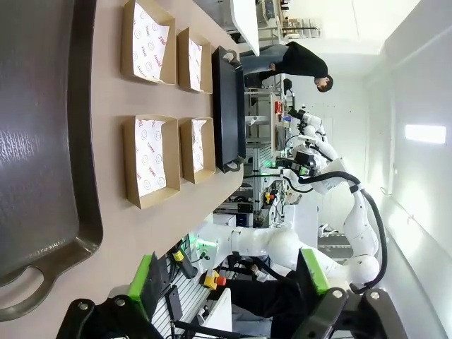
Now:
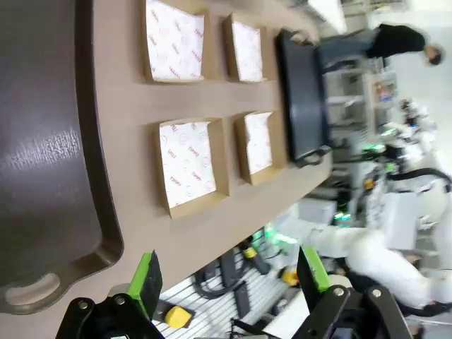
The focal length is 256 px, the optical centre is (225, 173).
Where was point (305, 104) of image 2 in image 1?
[228, 116]
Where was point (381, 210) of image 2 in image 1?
[281, 221]
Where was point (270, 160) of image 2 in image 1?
[202, 164]
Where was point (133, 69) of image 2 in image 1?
[114, 62]
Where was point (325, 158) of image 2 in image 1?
[241, 166]
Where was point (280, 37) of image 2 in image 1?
[215, 55]
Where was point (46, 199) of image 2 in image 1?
[29, 180]
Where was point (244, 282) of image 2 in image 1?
[175, 286]
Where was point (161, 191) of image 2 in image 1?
[127, 182]
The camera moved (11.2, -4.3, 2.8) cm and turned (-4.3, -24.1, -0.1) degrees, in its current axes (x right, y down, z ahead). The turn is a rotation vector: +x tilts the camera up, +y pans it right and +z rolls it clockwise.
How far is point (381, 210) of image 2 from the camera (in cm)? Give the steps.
In image 1: (281, 221)
Lens distortion: too large to triangulate
Depth by eye ~ 222.5 cm
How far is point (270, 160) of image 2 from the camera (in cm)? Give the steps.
In image 1: (202, 164)
Lens distortion: small
With the camera's turn undone = (202, 164) rotated by (4.3, 24.1, 0.1) degrees = (313, 143)
Disparity in x = 313 - 270 = 43 px
Pixels from centre = 313 - 225 = 88 px
Depth = (focal length * move right - pixels from centre * move ahead) / disparity = (256 * 11.2 - 88 * 2.8) / 43 = (2867.2 - 246.4) / 43 = 2620.8 / 43 = 60.9 cm
